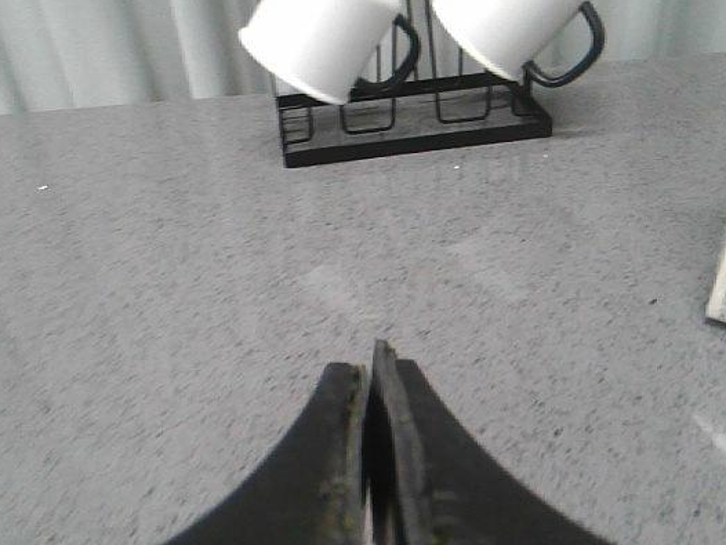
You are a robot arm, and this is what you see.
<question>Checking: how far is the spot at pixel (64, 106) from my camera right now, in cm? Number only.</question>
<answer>70.8</answer>
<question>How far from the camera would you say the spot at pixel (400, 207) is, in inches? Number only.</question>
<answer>19.1</answer>
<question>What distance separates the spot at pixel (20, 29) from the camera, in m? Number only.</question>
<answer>0.671</answer>
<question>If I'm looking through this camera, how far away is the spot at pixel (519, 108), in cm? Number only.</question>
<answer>59.9</answer>
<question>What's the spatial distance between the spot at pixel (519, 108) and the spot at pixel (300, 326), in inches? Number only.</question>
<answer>13.0</answer>
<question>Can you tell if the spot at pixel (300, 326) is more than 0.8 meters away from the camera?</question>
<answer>No</answer>
